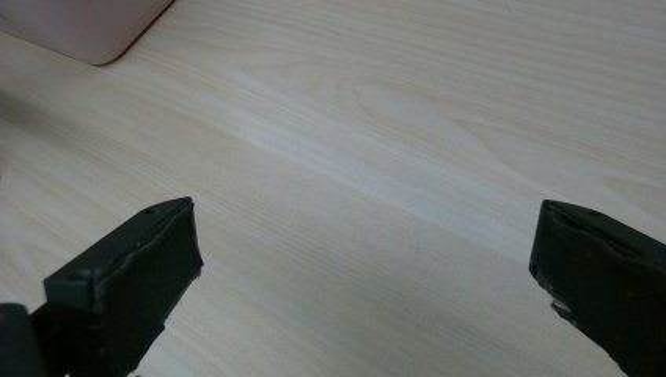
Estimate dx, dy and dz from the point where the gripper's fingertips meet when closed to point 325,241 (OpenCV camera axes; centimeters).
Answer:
(-1.2, 2.3, 7.6)

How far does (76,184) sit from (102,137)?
0.038m

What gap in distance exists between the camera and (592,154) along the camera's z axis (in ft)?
0.626

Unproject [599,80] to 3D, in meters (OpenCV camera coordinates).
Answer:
(0.166, -0.067, 0.211)

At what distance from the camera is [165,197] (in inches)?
8.41

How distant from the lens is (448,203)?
0.189m

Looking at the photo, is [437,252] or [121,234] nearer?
[121,234]

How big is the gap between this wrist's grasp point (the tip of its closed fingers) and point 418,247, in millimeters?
81

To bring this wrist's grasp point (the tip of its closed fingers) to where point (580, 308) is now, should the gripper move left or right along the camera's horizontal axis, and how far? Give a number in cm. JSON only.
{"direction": "right", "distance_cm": 4.6}

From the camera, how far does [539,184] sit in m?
0.187

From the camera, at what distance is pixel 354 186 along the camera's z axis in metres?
0.201

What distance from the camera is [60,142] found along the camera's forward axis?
0.245m

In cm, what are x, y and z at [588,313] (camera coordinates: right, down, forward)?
(5.6, 2.7, 7.4)

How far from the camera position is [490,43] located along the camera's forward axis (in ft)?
0.772

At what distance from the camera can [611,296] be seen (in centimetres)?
6.7

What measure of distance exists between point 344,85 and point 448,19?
0.095 metres

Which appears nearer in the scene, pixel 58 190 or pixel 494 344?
pixel 494 344

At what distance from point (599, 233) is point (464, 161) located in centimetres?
13.2

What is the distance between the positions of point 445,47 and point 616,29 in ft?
0.367

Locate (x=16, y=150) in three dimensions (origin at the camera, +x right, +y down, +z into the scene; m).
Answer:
(-0.230, -0.028, 0.247)

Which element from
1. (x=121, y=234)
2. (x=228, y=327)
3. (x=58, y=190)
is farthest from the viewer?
(x=58, y=190)

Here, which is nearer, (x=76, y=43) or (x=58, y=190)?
(x=58, y=190)

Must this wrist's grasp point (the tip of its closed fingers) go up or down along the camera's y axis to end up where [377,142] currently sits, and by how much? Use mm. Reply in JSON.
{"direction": "up", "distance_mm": 35}

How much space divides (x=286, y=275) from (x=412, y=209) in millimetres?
77

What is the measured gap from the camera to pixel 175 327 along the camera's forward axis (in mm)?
178

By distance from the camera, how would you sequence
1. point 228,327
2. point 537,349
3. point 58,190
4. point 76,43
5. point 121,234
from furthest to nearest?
point 76,43, point 58,190, point 228,327, point 537,349, point 121,234

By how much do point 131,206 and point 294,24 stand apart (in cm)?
17.9
